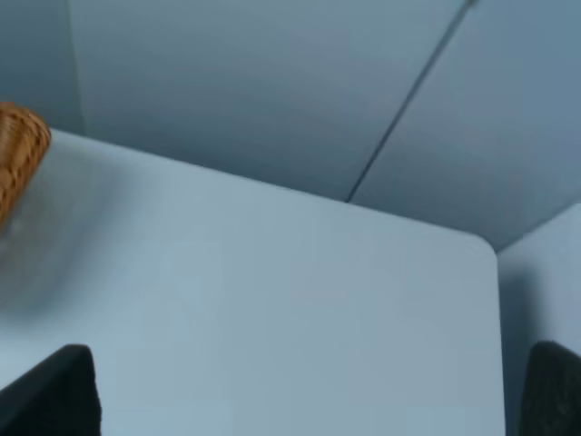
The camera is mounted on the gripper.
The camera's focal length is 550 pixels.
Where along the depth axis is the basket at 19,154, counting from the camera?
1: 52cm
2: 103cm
1
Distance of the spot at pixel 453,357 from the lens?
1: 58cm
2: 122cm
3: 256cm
1
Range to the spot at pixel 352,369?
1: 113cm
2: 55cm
2
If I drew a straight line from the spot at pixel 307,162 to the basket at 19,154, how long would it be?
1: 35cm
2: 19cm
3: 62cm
1
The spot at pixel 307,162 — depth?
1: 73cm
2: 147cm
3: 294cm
1
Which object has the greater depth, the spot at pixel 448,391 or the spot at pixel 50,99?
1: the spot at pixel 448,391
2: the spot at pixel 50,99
2
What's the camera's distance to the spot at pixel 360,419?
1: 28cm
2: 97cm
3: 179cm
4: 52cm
4
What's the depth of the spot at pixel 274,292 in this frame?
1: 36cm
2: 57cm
2
